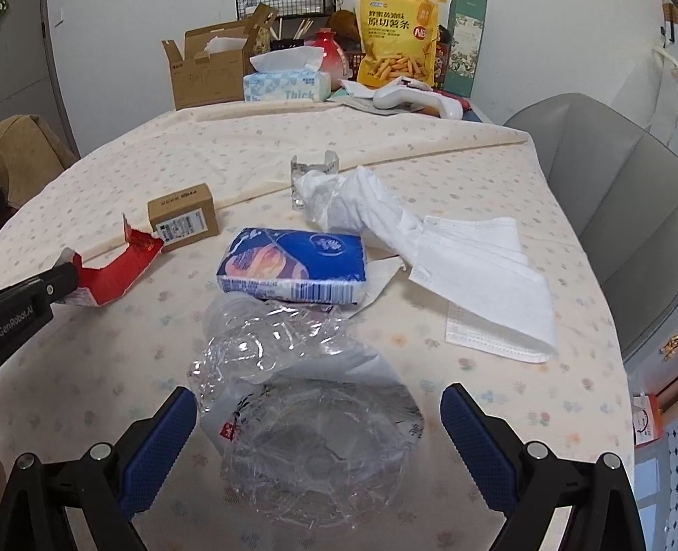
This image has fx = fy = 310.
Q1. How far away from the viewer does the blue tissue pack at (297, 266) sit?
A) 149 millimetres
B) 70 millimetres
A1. A)

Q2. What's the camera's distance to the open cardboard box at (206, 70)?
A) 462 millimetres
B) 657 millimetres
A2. A)

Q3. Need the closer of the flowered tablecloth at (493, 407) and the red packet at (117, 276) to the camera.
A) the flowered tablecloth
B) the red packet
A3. A)

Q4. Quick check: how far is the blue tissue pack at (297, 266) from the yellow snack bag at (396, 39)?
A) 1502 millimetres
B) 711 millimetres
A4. B)

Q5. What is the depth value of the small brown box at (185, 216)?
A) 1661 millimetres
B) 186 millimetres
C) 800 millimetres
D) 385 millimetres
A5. B)

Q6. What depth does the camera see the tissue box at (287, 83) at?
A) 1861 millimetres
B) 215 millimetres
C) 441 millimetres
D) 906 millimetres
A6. C)

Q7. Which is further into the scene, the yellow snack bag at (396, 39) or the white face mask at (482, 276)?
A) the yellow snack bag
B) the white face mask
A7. A)

